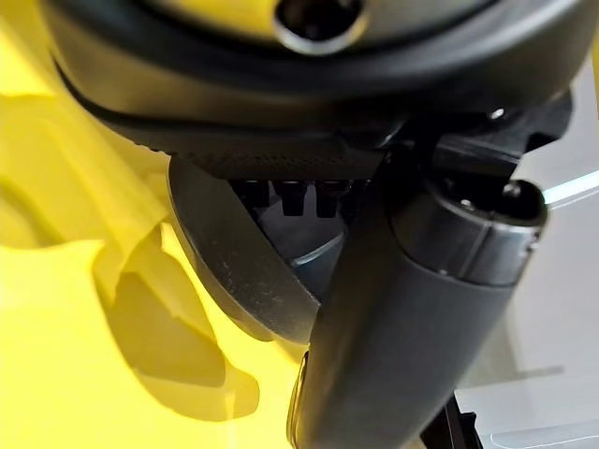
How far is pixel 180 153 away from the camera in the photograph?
7.5cm

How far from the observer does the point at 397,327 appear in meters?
0.069

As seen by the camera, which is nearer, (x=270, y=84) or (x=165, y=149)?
(x=270, y=84)

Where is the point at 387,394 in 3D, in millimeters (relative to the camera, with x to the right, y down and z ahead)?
(21, 45, 79)

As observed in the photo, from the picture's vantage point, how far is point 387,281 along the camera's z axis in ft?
0.218

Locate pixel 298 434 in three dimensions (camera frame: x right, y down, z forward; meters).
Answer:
(-0.006, 0.072, 0.102)

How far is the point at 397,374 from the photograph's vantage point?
0.075 meters

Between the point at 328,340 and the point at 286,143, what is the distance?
0.188 feet

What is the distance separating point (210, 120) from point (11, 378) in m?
0.124

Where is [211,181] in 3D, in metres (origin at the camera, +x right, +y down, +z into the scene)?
(-0.038, -0.020, 0.106)

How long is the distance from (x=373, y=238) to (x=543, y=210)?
0.035 meters

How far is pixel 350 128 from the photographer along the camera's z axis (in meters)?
0.060

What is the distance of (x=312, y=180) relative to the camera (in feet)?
0.278

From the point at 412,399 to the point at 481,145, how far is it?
67mm

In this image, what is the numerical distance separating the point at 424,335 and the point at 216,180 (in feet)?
0.265

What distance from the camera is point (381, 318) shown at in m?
0.070

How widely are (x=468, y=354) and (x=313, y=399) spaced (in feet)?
0.171

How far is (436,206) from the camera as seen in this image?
2.22 inches

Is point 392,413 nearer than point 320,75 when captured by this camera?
No

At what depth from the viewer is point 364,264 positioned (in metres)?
0.070
